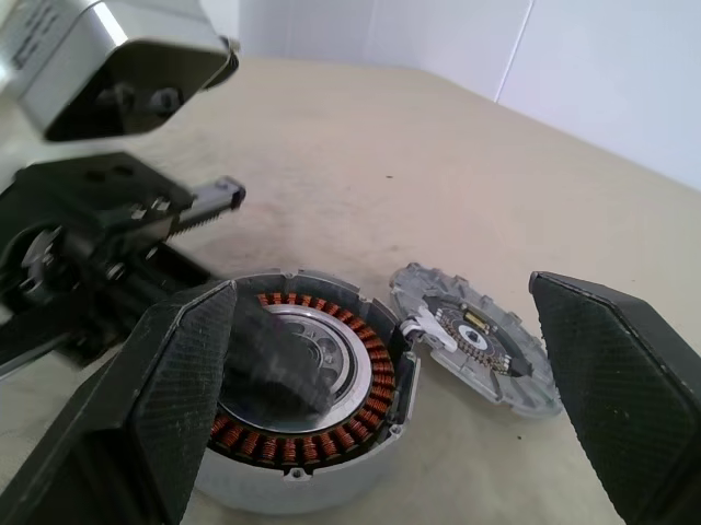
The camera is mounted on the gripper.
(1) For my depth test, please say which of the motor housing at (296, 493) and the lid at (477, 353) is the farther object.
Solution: the lid
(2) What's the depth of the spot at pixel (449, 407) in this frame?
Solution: 18.2 cm
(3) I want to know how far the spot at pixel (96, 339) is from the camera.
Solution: 12.9 cm
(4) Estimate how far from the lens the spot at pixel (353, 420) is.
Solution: 13.7 cm
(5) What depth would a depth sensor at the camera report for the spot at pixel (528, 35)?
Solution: 67.5 cm
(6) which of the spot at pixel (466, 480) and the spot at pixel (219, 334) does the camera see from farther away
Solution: the spot at pixel (466, 480)
